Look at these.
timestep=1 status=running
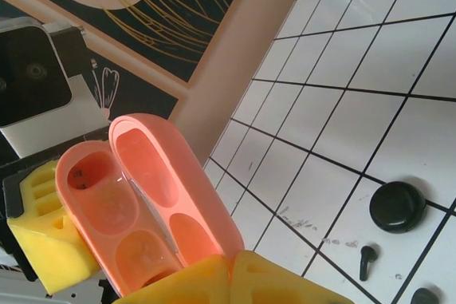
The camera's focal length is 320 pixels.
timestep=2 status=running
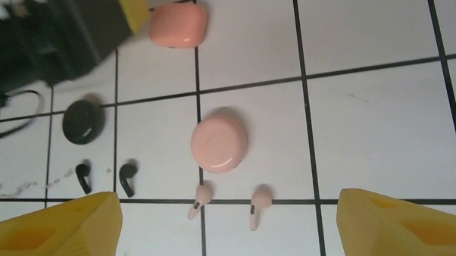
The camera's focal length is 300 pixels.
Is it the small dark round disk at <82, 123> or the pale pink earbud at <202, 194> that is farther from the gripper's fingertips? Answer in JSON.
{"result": "small dark round disk"}
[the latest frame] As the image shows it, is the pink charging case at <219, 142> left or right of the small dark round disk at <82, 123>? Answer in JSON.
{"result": "right"}
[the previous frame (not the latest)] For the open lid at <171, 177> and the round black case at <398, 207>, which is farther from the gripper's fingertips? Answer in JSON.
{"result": "round black case"}
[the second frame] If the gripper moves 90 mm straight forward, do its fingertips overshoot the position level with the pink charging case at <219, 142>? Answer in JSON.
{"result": false}
